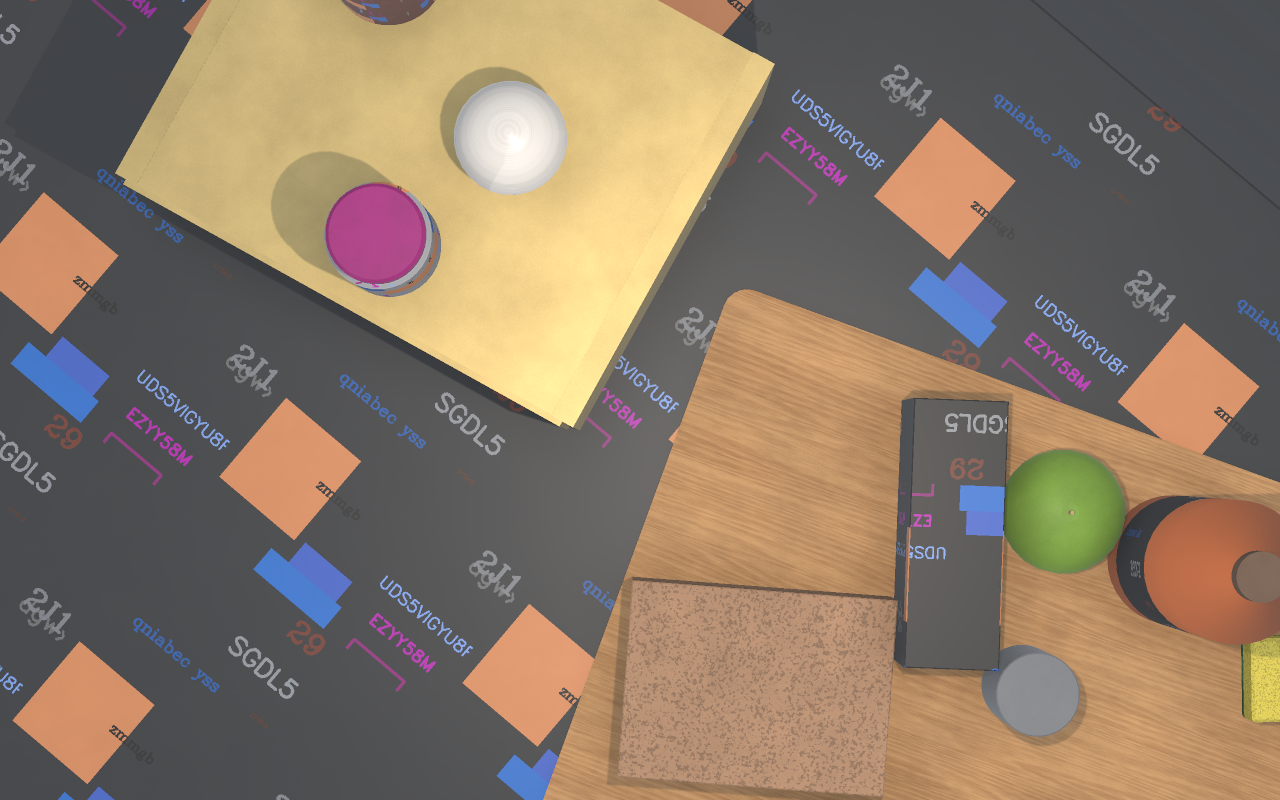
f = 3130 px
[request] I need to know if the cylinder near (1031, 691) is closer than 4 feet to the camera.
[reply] No.
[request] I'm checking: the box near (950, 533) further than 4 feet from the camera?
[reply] Yes.
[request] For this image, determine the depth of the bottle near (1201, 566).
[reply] 6.1 feet.
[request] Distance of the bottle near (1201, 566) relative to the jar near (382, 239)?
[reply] 1.7 feet.
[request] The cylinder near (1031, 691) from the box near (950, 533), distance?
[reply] 0.4 feet.
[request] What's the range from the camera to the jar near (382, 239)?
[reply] 5.9 feet.
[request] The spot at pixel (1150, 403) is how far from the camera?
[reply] 7.0 feet.
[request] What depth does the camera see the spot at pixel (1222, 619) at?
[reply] 6.2 feet.
